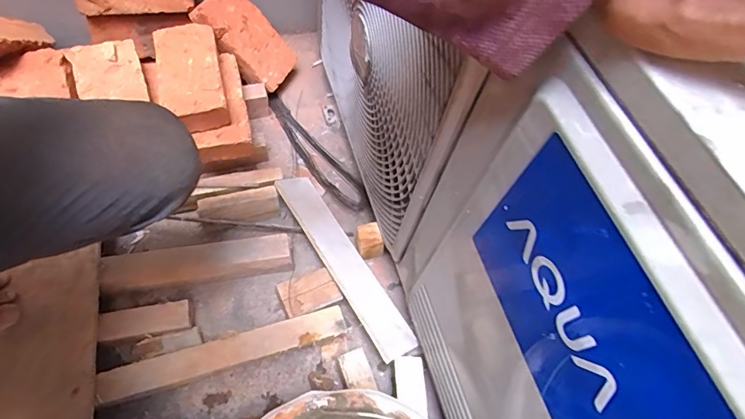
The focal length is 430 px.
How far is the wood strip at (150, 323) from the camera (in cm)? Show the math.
Opposite edges: (98, 329), (191, 313)
True span ≈ 13.3 cm
Apparent span = √((191 - 98)² + (329 - 313)²) = 94 px
Distance from the camera = focal length × true span / apparent span = 430 × 13.3 / 94 = 60.8 cm
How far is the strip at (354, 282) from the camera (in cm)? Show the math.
Opposite edges: (292, 177), (404, 355)
True span ≈ 32.3 cm
Apparent span = √((404 - 292)² + (355 - 177)²) = 210 px
Distance from the camera = focal length × true span / apparent span = 430 × 32.3 / 210 = 66.1 cm
